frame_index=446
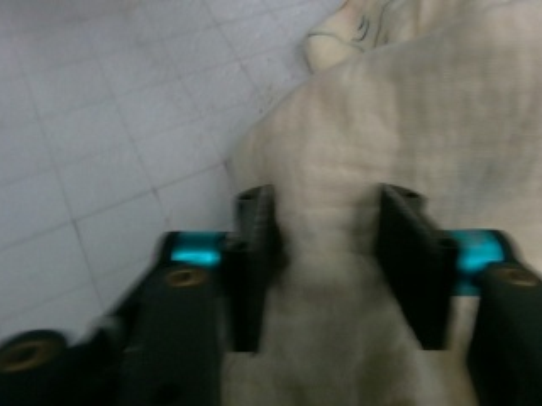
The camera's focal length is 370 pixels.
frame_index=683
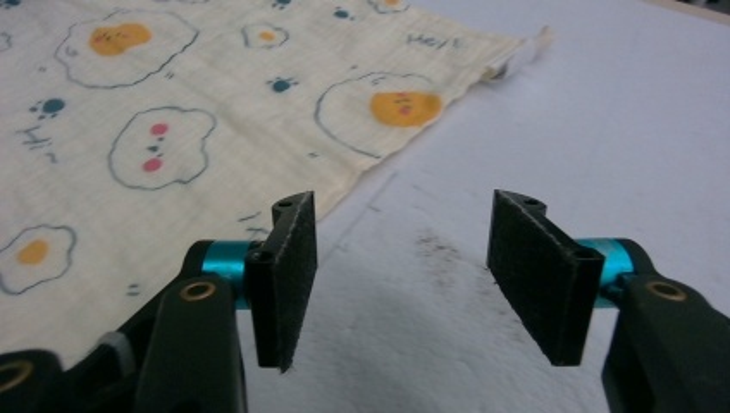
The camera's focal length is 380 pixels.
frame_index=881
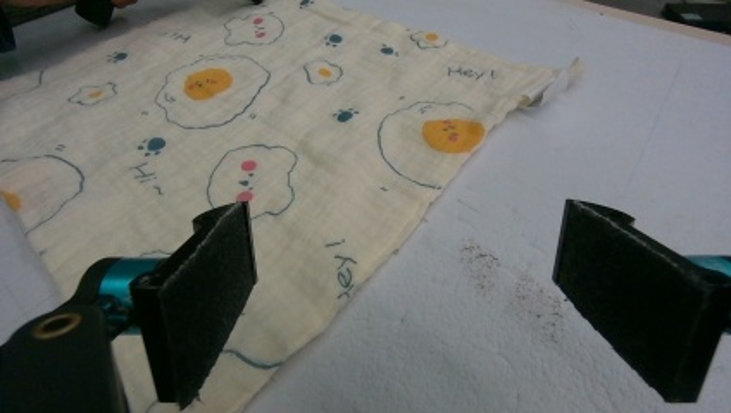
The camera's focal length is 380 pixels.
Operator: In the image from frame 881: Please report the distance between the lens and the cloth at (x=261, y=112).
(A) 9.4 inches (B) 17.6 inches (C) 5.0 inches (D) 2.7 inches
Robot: (A) 9.4 inches
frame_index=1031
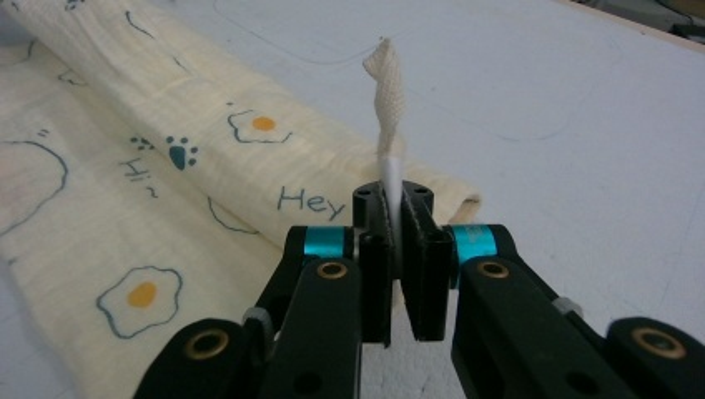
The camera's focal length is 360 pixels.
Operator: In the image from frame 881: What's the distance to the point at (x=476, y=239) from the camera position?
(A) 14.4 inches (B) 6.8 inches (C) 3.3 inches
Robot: (B) 6.8 inches
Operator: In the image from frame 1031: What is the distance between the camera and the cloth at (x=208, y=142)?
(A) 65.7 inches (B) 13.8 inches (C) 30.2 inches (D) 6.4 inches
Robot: (D) 6.4 inches
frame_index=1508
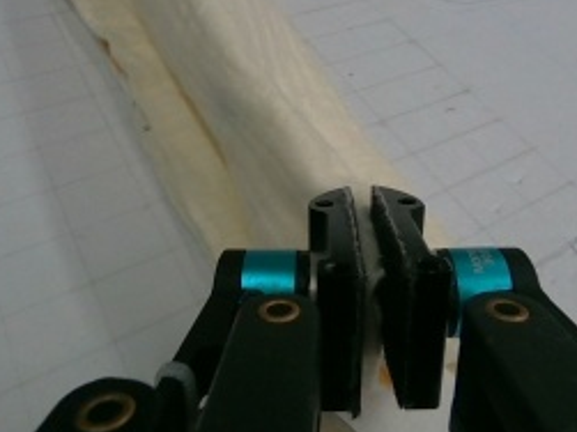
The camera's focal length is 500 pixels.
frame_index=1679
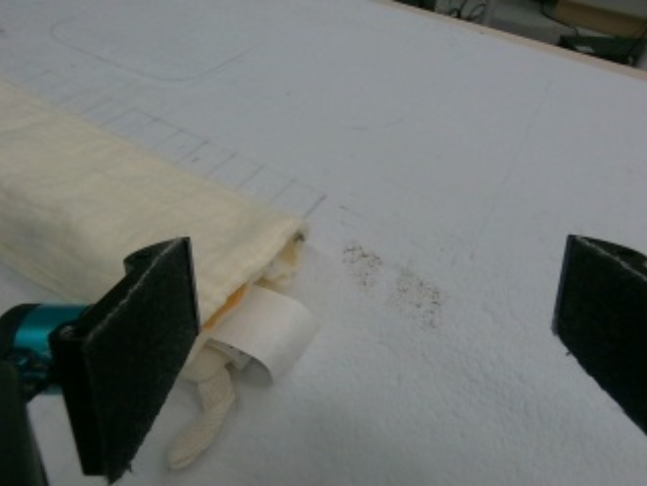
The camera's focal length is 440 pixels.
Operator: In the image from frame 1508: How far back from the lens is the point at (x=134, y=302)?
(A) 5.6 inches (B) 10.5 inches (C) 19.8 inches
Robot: (A) 5.6 inches
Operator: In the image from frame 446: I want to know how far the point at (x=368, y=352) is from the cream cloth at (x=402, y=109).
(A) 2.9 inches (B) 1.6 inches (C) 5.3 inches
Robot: (A) 2.9 inches
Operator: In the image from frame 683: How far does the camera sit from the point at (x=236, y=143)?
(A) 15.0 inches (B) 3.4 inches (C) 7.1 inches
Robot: (C) 7.1 inches
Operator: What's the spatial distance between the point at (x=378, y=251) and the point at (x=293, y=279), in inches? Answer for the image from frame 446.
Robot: 1.0 inches
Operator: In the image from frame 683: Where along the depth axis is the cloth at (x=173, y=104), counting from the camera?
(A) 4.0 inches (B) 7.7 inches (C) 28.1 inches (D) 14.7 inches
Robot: (B) 7.7 inches
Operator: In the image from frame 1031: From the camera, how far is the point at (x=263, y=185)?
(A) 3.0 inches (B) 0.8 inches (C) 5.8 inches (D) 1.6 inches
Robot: (C) 5.8 inches
